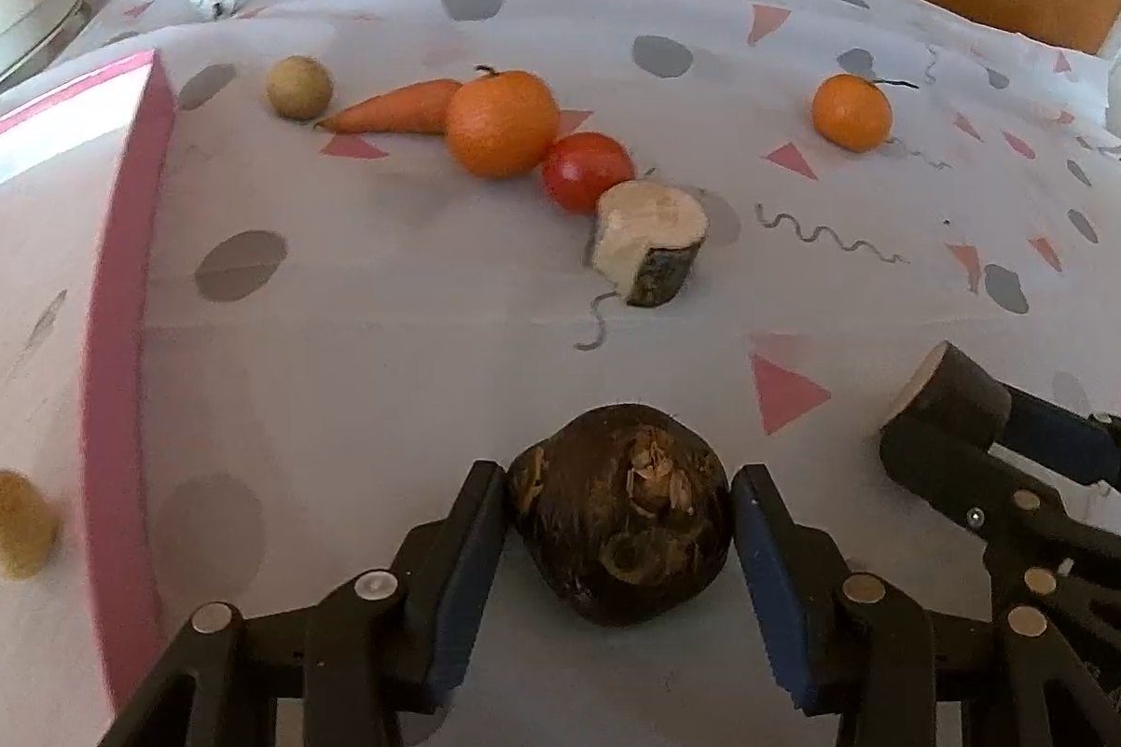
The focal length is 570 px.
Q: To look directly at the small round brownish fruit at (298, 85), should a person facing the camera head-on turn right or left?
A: Right.
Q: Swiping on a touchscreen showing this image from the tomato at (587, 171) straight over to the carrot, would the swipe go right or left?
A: Left.
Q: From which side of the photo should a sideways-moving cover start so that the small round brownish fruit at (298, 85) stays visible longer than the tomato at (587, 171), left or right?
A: Right.
